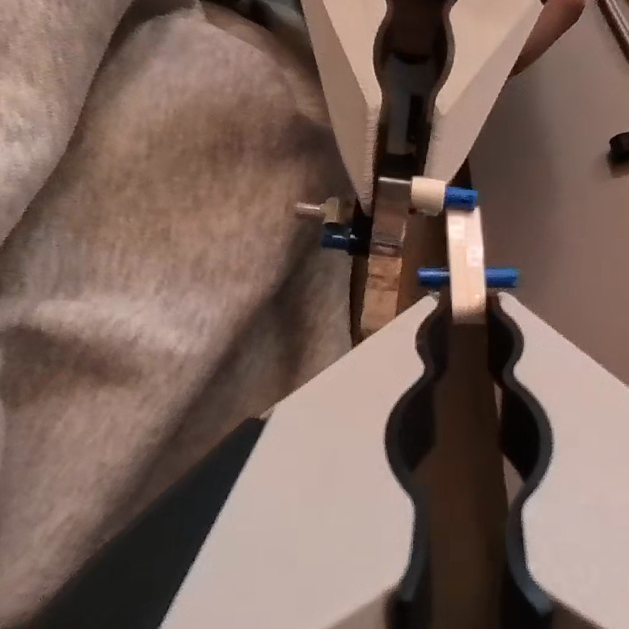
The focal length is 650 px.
**Question:** Need depth of the white liftarm at column 466, row 263 from the camera. [centimetres]
**Answer:** The white liftarm at column 466, row 263 sits 15.0 centimeters from the camera.

**Question:** Which is further off, point column 619, row 348 or point column 272, row 174?
**Answer:** Measured from the camera, the farther of point column 619, row 348 and point column 272, row 174 is point column 272, row 174.

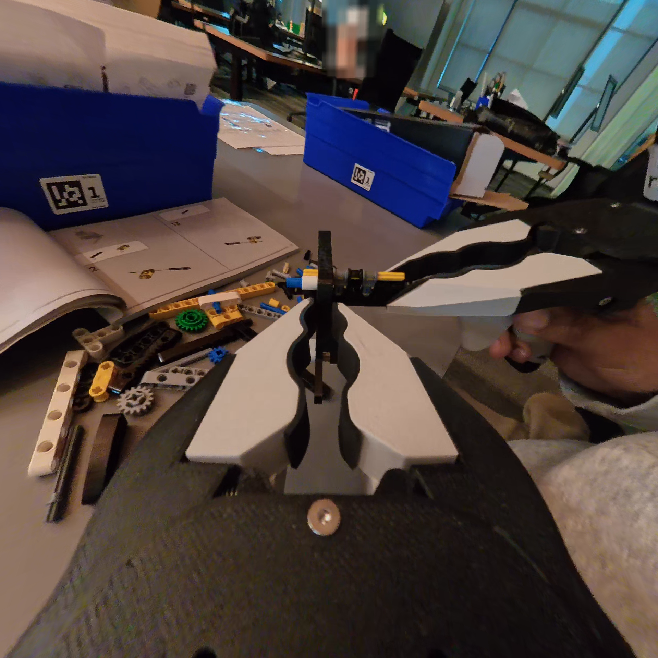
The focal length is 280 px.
**Question:** Need depth of the green gear at column 191, row 320 from the camera. [centimetres]
**Answer:** The green gear at column 191, row 320 sits 20.5 centimeters from the camera.

**Question:** Which is further off, the open instruction booklet at column 171, row 249 or the long white beam at column 57, row 409?
**Answer:** Measured from the camera, the farther of the open instruction booklet at column 171, row 249 and the long white beam at column 57, row 409 is the open instruction booklet.

